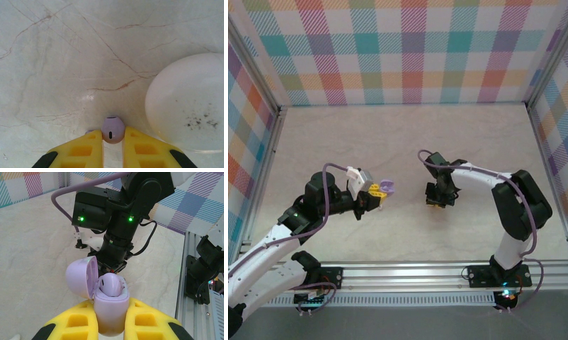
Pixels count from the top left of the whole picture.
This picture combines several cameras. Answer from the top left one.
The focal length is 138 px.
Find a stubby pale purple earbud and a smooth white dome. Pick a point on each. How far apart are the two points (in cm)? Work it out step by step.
Stubby pale purple earbud: pixel (112, 130), depth: about 8.4 cm
Smooth white dome: pixel (187, 104), depth: about 5.5 cm
Difference in the image plane: about 3.6 cm
Depth difference = 8.4 - 5.5 = 2.9 cm
Distance = sqrt(difference in the image plane^2 + depth difference^2) = sqrt(3.6^2 + 2.9^2) = 4.6 cm
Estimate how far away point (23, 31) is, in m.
0.08
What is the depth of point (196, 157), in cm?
9.3
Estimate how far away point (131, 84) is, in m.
0.08
